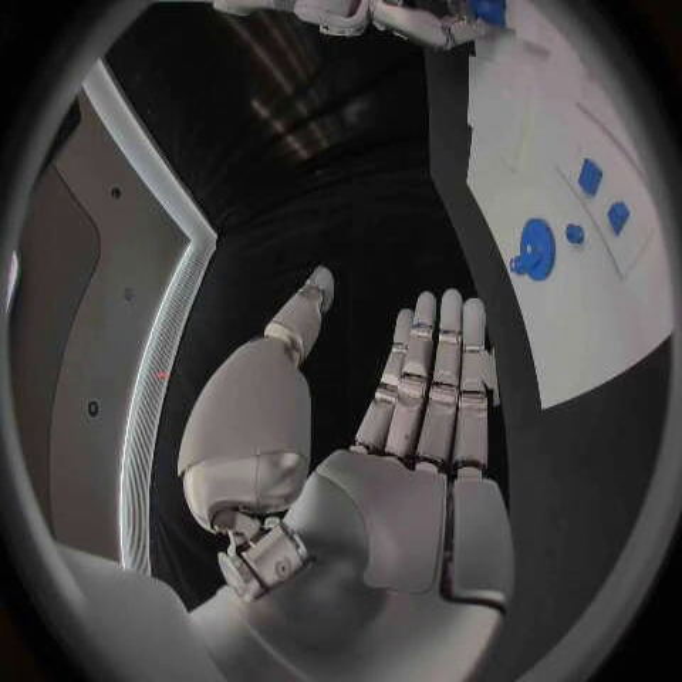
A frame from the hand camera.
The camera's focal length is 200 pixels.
[request] What's the camera depth reading for the spot at (171, 338) (millimeters)?
[reply] ~1188 millimetres
[request] How far away does the spot at (272, 282) sit from the point where this was shot (millimeters)?
[reply] ~1026 millimetres
[request] depth of the spot at (391, 195)
[millimeters]
[reply] ~933 millimetres
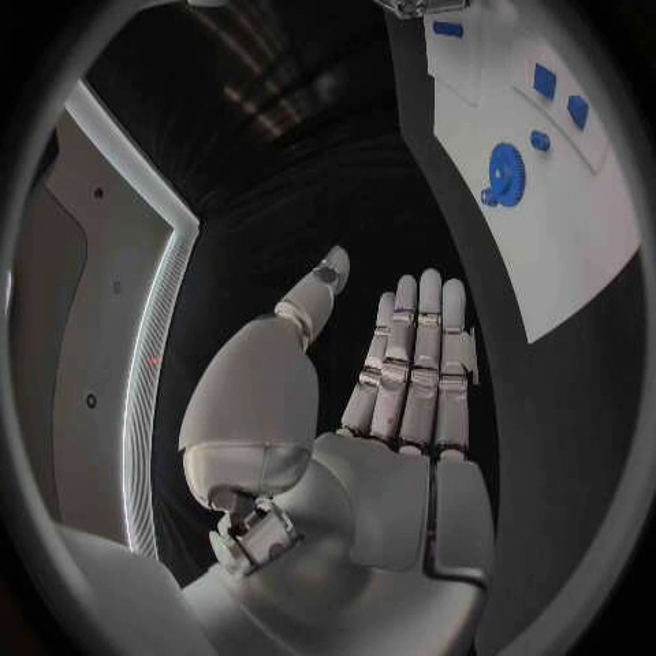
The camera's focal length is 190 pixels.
[request] What's the camera depth reading for the spot at (406, 260) (millimeters)?
[reply] ~654 millimetres
[request] How far away does the spot at (325, 239) sit from the point where this was shot (millimeters)?
[reply] ~823 millimetres
[request] depth of the spot at (451, 224)
[millimeters]
[reply] ~339 millimetres
